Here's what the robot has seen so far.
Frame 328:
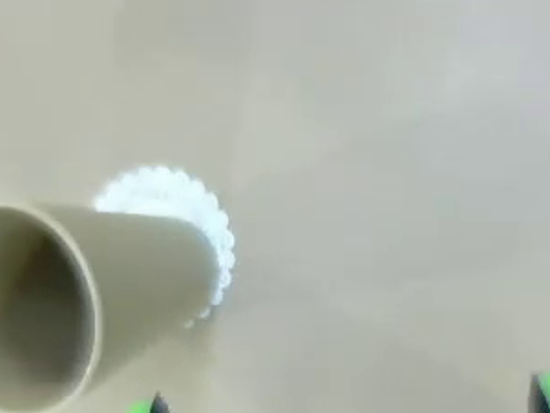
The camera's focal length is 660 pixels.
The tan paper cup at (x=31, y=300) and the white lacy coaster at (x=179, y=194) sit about 0.11 metres from each other.
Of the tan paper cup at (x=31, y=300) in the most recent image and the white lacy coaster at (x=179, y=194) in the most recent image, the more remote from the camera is the white lacy coaster.
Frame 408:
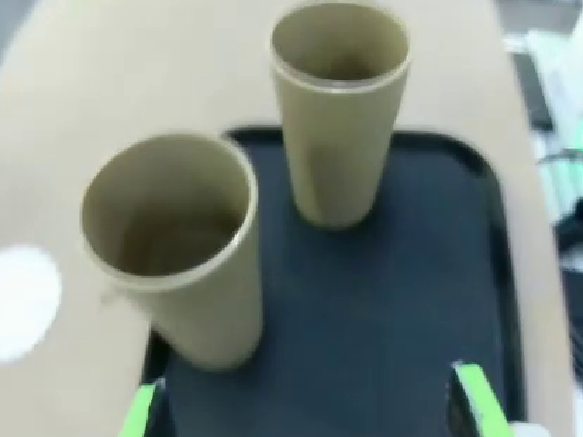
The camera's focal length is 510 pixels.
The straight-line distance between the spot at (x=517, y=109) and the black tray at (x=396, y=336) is 0.27 metres.
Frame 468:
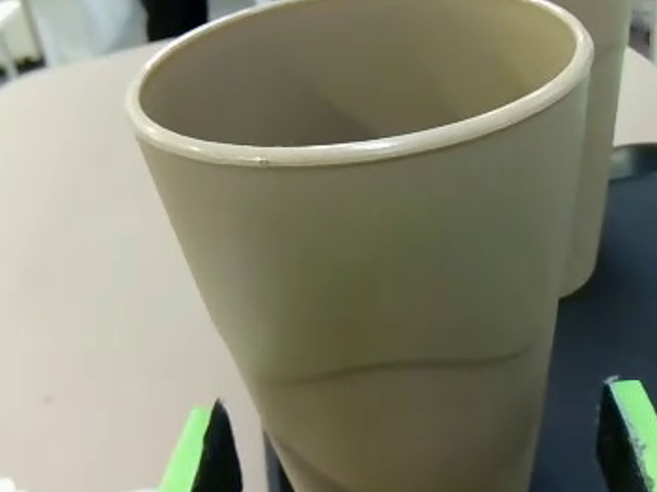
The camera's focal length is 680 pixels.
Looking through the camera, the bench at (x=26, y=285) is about 0.36 metres away.
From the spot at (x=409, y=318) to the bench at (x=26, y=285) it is 0.31 metres.
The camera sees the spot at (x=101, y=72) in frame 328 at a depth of 0.40 metres.
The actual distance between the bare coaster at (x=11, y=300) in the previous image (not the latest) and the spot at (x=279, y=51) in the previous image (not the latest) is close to 0.29 metres.
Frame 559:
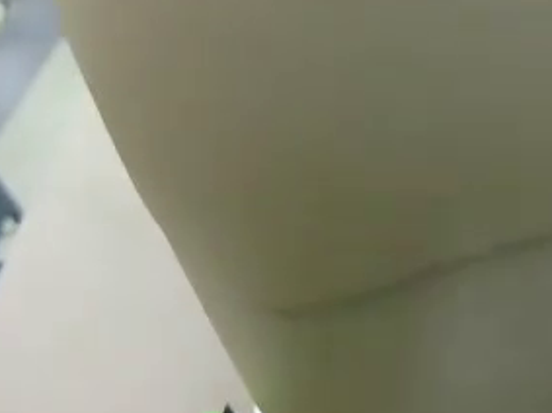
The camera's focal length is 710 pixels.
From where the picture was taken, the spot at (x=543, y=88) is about 0.06 metres away.
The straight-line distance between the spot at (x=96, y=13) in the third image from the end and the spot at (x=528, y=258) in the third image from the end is 0.56 metres.
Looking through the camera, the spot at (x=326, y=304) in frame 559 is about 0.08 metres away.
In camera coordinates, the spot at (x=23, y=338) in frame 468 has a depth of 0.32 metres.
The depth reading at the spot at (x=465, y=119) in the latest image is 0.06 metres.
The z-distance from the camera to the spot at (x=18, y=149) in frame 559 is 2.07 metres.
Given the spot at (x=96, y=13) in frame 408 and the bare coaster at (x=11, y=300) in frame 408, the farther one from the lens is the spot at (x=96, y=13) in frame 408.
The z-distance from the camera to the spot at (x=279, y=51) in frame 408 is 0.30 metres.
